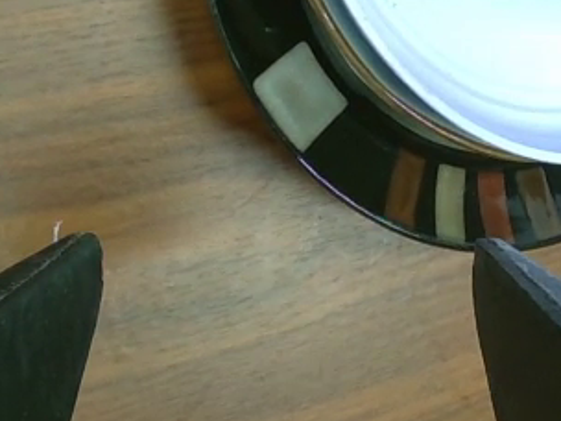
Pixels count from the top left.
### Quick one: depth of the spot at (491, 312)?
Approx. 5 inches

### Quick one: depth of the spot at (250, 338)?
Approx. 10 inches

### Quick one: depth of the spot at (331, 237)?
Approx. 10 inches

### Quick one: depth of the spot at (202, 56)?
Approx. 9 inches

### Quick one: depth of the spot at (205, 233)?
Approx. 10 inches

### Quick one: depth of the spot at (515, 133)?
Approx. 8 inches

